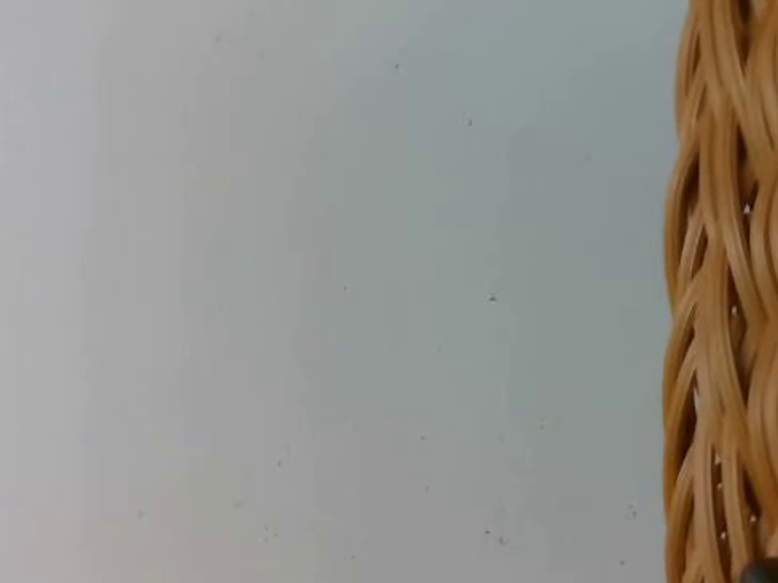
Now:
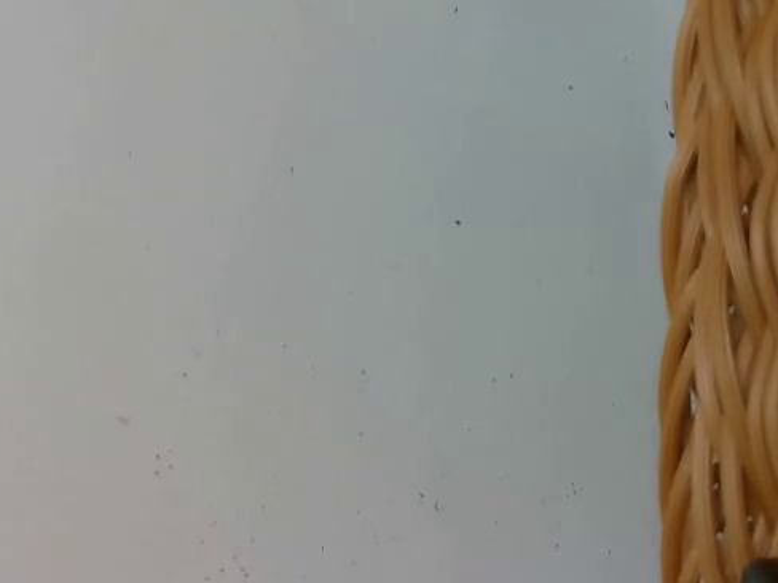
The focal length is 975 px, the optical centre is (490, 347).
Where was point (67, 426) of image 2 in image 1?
[214, 488]
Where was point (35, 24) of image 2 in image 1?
[155, 193]
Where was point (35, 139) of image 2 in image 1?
[166, 278]
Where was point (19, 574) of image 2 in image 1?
out of view
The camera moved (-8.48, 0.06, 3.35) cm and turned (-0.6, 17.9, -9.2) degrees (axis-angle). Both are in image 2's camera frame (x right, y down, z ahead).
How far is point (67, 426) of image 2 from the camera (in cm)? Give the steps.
Match in image 1: (214, 488)
Lens distortion: small
Without the rotation = (214, 488) rotated by (0.6, -17.9, 9.2) degrees = (-181, 419)
Shift in x = -181 - 67 = -248 px
Pixels from centre = -181 - 490 = -671 px
Depth = (focal length * move right - pixels from centre * move ahead) / shift = (975 * (-8.48) - (-671) * 3.35) / (-248) = (-8268 - (-2247.85)) / (-248) = -6020.15 / (-248) = 24.3 cm
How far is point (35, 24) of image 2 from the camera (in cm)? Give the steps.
Match in image 1: (155, 193)
Lens distortion: small
Without the rotation = (155, 193) rotated by (0.6, -17.9, 9.2) degrees = (-203, 66)
Shift in x = -203 - 35 = -238 px
Pixels from centre = -203 - 490 = -693 px
Depth = (focal length * move right - pixels from centre * move ahead) / shift = (975 * (-8.48) - (-693) * 3.35) / (-238) = (-8268 - (-2321.55)) / (-238) = -5946.45 / (-238) = 25.0 cm
